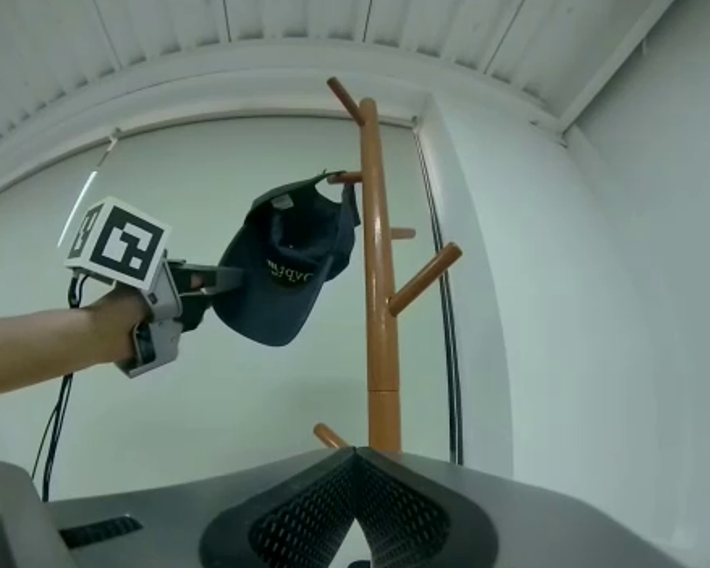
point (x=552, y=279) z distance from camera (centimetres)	64.8
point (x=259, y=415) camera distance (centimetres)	63.1
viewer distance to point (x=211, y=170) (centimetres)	90.7
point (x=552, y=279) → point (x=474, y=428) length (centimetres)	53.2
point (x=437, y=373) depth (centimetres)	73.7
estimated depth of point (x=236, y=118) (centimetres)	102.4
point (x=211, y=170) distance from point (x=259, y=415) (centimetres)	94.7
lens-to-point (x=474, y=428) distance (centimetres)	61.0
